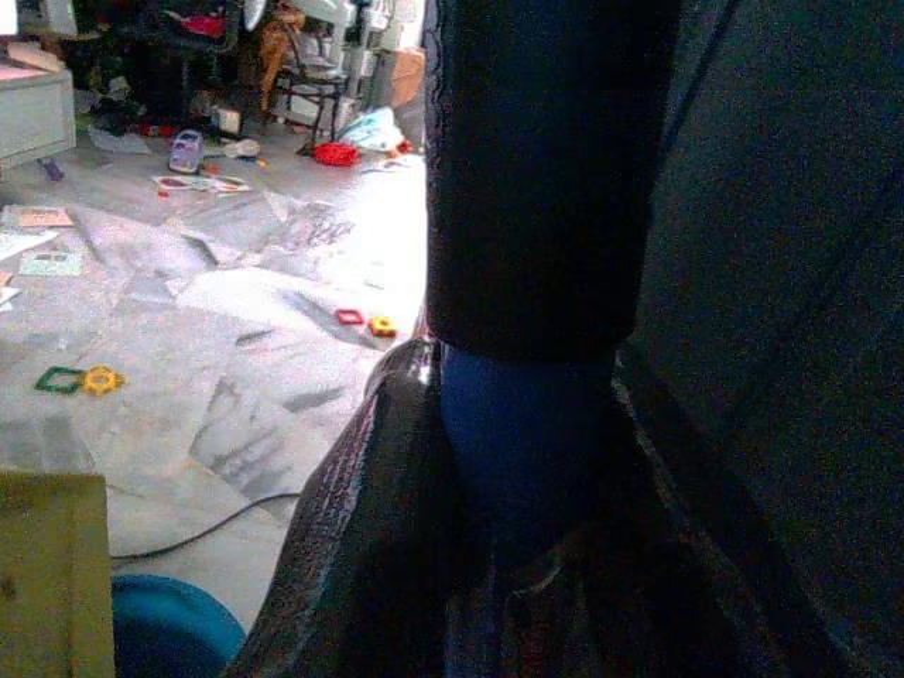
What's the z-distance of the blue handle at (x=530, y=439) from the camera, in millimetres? 64
